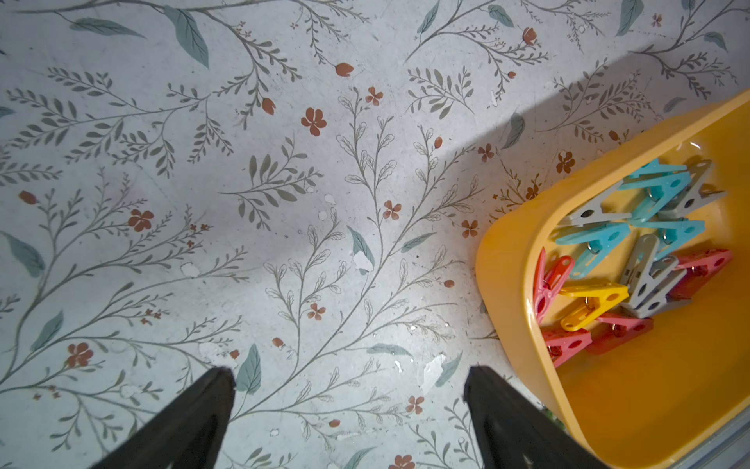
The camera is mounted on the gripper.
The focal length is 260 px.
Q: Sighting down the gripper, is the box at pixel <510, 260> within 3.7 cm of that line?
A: no
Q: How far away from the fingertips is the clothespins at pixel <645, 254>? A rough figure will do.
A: 24 cm
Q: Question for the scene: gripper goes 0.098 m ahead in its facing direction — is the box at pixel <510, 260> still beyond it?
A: no
